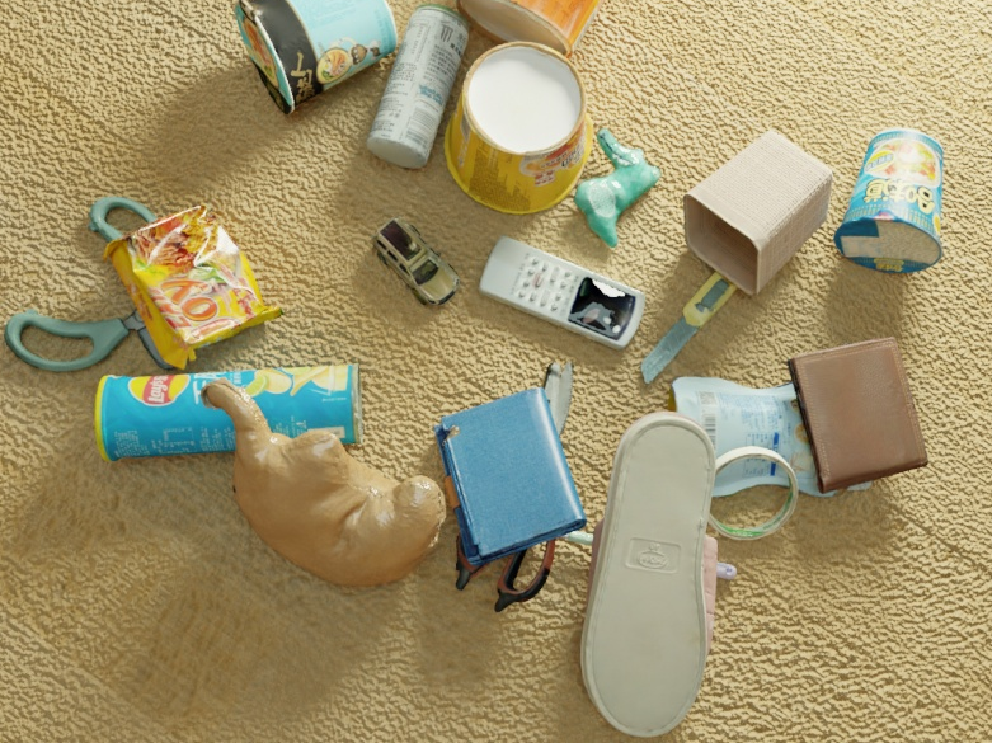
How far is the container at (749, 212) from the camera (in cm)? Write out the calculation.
Edges: (807, 153), (705, 263)
Real size ≈ 13.6 cm
Size in pixels = sqrt((807 - 705)^2 + (263 - 153)^2) = 150 px
Focal length ≈ 1170 px
Distance = focal length * real size / size in pixels = 1170 * 13.6 / 150 = 106.1 cm
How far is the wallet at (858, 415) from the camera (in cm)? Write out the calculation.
Edges: (841, 346), (875, 480)
Real size ≈ 12.1 cm
Size in pixels = sqrt((875 - 841)^2 + (480 - 346)^2) = 138 px
Distance = focal length * real size / size in pixels = 1170 * 12.1 / 138 = 102.6 cm
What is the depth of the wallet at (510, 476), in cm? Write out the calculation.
Edges: (479, 405), (526, 550)
Real size ≈ 12.9 cm
Size in pixels = sqrt((526 - 479)^2 + (550 - 405)^2) = 152 px
Distance = focal length * real size / size in pixels = 1170 * 12.9 / 152 = 99.3 cm
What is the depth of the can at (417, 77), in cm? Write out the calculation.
Edges: (446, 7), (392, 164)
Real size ≈ 15.4 cm
Size in pixels = sqrt((446 - 392)^2 + (164 - 7)^2) = 166 px
Distance = focal length * real size / size in pixels = 1170 * 15.4 / 166 = 108.5 cm
